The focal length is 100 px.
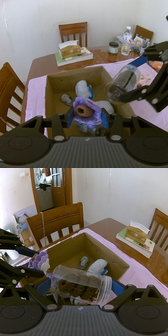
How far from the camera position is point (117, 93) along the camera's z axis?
159mm

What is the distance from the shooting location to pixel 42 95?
0.41 meters

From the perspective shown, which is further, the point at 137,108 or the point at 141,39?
the point at 141,39

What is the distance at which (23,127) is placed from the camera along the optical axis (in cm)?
6.7

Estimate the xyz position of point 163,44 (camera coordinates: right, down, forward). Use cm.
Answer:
(16.8, -8.7, 14.0)

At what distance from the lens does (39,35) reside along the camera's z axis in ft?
3.68

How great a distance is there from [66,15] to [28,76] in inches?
40.09

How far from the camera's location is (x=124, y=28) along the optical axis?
1350mm

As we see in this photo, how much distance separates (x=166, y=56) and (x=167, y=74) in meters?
0.04

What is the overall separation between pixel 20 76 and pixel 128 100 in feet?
5.81

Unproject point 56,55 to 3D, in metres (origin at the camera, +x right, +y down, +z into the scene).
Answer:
(-0.191, -0.196, 0.635)

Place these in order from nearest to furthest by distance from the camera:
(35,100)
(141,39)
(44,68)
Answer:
1. (35,100)
2. (44,68)
3. (141,39)

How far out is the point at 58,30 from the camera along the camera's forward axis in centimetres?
116.1

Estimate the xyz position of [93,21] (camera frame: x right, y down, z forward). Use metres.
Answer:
(0.126, -0.911, 1.191)

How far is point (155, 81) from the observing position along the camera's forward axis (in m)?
0.10

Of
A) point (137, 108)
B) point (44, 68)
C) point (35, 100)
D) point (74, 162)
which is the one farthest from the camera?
point (44, 68)

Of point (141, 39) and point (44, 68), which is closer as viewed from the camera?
point (44, 68)

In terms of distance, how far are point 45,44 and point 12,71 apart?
928 millimetres

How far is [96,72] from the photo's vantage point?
38.1cm

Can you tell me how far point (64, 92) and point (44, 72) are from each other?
225mm

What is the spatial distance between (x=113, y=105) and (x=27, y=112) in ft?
1.15

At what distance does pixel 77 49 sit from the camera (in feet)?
1.94

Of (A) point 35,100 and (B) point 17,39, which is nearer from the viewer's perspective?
(A) point 35,100
